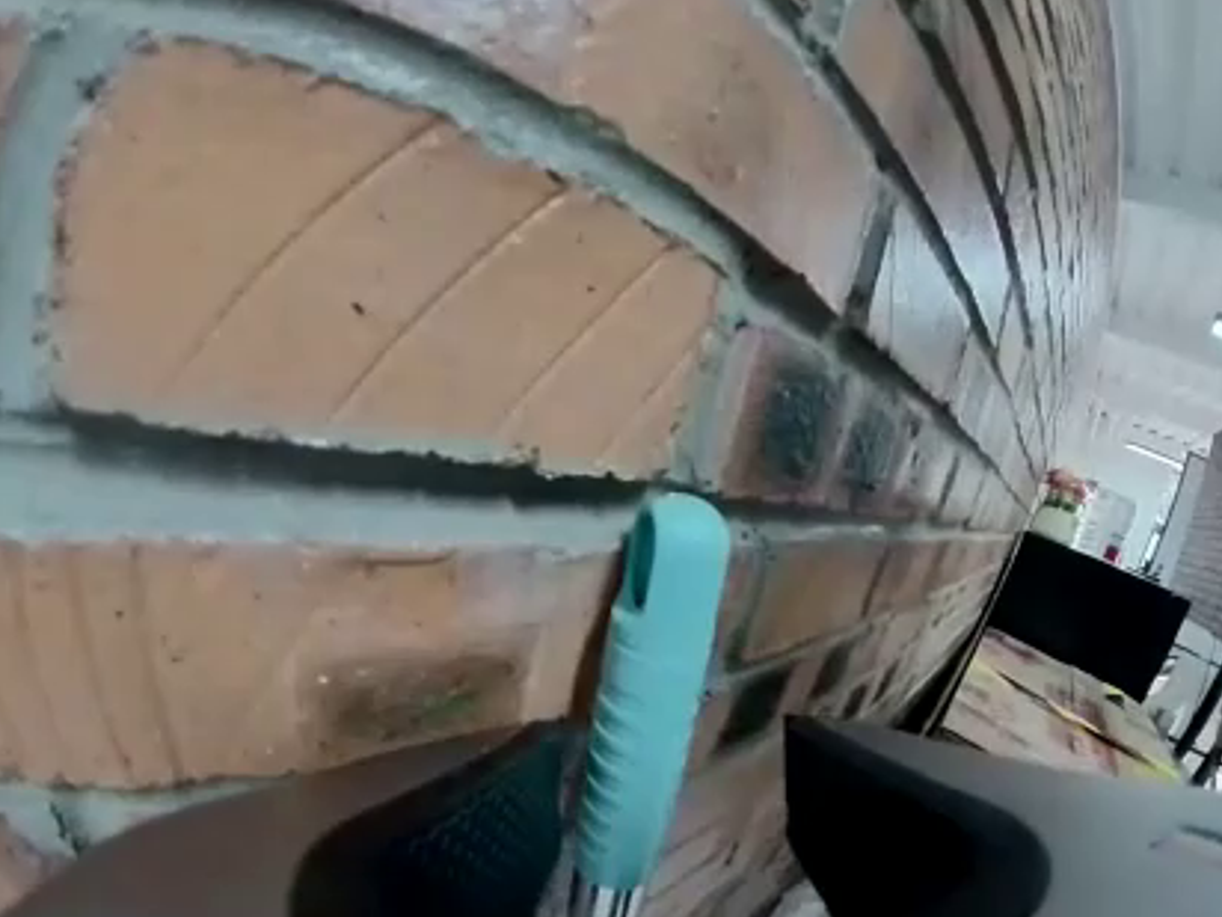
* **the teal end grip at (665, 606) grasp width (cm):** 2
